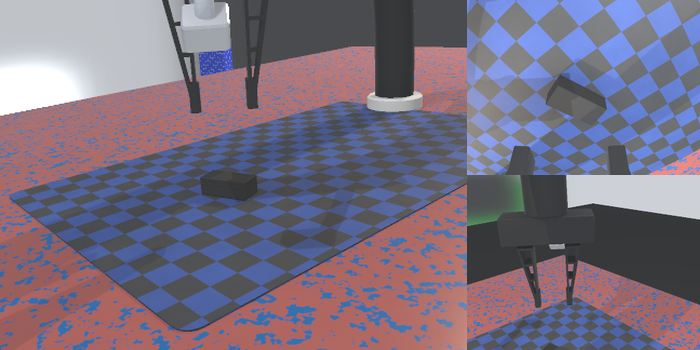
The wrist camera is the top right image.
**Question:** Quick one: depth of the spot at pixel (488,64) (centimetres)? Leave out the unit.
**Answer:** 18.1

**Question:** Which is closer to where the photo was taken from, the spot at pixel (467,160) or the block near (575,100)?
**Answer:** block near (575,100)

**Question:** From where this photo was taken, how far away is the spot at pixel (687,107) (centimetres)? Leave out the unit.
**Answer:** 21.8

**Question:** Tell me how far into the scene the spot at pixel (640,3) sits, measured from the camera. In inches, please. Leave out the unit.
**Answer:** 6.0

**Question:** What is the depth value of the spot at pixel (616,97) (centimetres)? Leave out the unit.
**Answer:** 20.7

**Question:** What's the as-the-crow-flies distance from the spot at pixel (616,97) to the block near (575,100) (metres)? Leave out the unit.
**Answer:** 0.048

